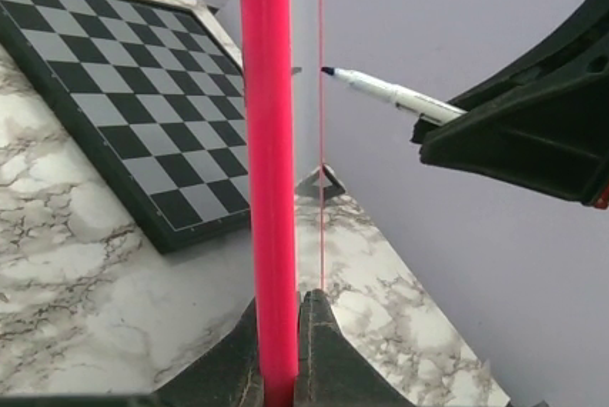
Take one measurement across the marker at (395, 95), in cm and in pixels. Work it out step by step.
Physical size ≈ 6.4 cm
Edge pixels: (324, 67), (455, 119)
Size in the image = √((455 - 324)² + (119 - 67)²) = 141 px
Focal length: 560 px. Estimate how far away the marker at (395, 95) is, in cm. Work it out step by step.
Distance from the camera = focal length · physical size / size in the image = 560 · 6.4 / 141 = 25.4 cm
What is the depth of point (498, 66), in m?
0.678
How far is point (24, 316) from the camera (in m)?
0.314
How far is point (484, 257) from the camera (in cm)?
71.2
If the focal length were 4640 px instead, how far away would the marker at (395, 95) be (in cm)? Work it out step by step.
Distance from the camera = focal length · physical size / size in the image = 4640 · 6.4 / 141 = 210.6 cm
